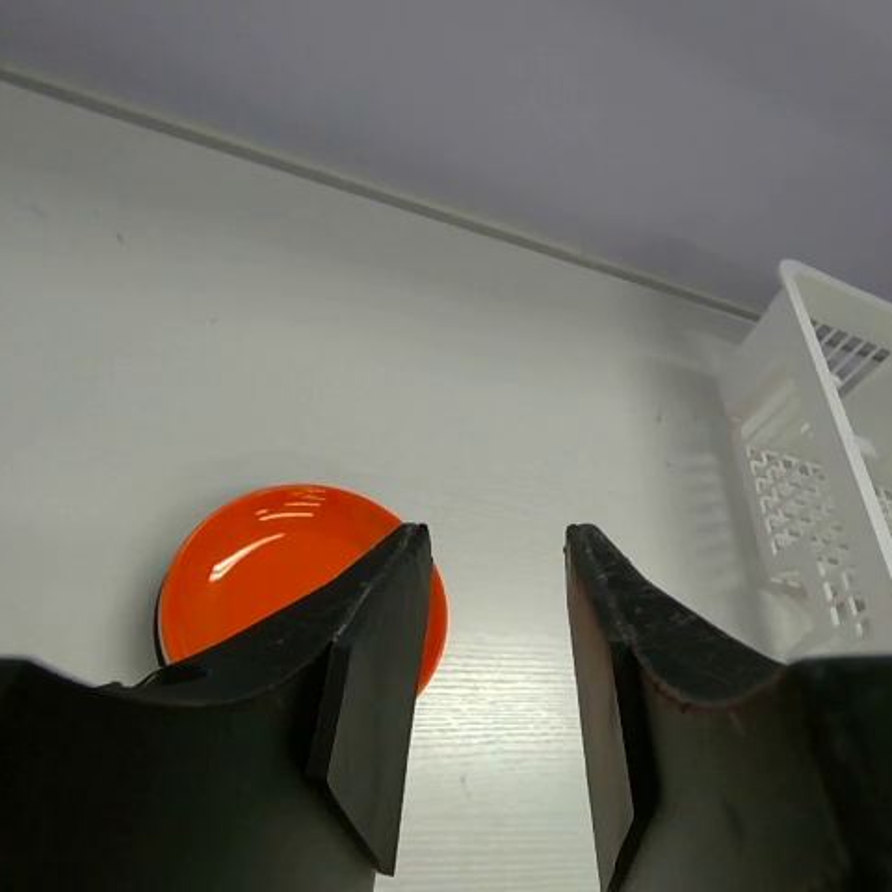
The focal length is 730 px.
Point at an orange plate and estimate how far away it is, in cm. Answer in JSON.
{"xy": [277, 543], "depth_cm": 42.8}
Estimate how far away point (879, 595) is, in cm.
47.1
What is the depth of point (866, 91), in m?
0.687
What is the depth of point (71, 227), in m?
0.505
